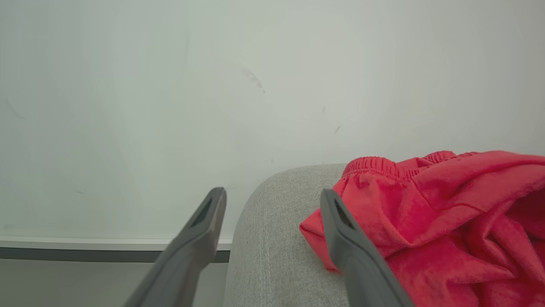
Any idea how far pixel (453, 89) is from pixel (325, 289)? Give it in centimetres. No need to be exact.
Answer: 47 cm
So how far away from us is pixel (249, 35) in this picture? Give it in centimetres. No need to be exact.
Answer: 39 cm
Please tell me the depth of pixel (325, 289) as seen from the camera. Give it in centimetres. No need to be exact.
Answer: 15 cm
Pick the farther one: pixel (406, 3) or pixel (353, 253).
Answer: pixel (406, 3)
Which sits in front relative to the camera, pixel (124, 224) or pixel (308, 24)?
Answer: pixel (308, 24)
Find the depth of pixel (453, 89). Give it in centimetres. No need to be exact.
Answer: 44 cm
